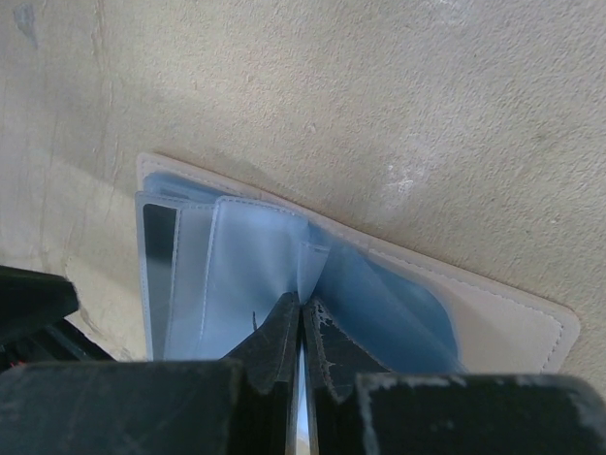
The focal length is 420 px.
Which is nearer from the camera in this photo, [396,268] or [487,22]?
[487,22]

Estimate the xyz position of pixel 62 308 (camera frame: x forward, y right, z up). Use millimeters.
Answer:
(146, -83, -28)

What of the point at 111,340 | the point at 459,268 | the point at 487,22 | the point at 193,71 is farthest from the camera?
the point at 111,340

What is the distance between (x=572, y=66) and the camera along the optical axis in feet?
0.292

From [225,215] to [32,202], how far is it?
15.8 centimetres

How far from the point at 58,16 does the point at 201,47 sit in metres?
0.078

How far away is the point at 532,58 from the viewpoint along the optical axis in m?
0.092

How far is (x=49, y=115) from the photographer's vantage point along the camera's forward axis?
200mm

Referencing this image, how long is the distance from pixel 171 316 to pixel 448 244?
123mm

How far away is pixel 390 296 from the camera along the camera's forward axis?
0.129 m

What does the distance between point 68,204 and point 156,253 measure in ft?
0.261

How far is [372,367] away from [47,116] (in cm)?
19.8

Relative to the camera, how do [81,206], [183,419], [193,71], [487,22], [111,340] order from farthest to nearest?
[111,340] → [81,206] → [193,71] → [487,22] → [183,419]

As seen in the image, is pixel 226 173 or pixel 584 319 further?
pixel 226 173

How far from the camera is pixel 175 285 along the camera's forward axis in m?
0.174

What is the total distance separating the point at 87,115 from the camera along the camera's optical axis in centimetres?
18.5

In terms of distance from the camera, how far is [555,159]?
0.317 ft

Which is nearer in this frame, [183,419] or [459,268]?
[183,419]

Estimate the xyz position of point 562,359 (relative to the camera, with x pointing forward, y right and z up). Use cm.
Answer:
(11.1, 7.0, -3.5)

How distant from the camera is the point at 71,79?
0.596ft

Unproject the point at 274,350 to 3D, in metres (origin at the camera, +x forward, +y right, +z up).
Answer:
(0.089, -0.006, -0.026)

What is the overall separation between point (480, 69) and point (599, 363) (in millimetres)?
81

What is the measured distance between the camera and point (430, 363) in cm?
12.9
